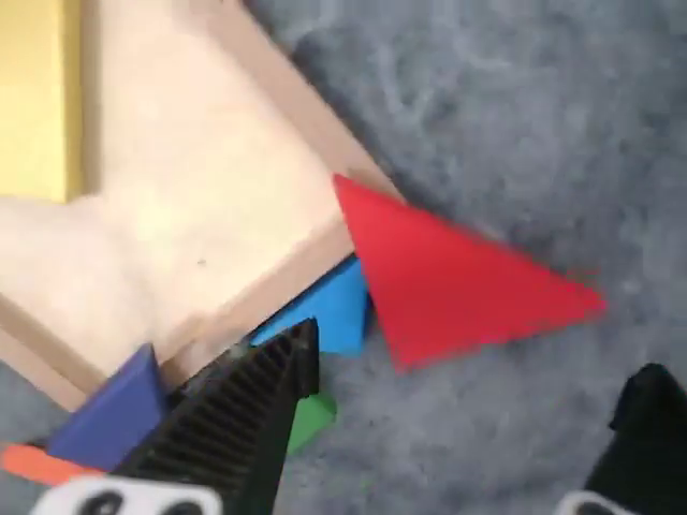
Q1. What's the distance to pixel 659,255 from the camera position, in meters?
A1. Its depth is about 0.151 m.

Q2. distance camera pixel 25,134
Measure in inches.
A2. About 4.7 in from the camera.

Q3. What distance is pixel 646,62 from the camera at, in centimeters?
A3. Depth: 13.1 cm.

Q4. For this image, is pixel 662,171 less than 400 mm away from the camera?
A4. yes

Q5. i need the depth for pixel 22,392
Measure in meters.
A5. About 0.158 m.

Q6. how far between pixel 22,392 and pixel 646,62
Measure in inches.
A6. ~8.3 in

